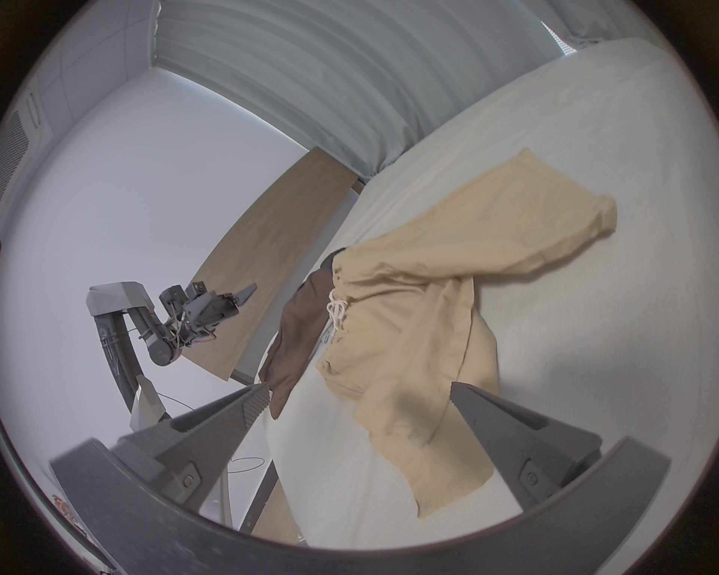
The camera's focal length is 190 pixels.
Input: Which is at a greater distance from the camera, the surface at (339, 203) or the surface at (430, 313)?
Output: the surface at (339, 203)
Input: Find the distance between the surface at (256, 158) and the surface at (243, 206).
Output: approximately 379 millimeters
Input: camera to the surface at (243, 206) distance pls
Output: approximately 964 millimeters
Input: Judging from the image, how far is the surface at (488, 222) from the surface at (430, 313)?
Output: approximately 153 millimeters
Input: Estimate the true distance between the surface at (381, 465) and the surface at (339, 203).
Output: approximately 1292 millimeters
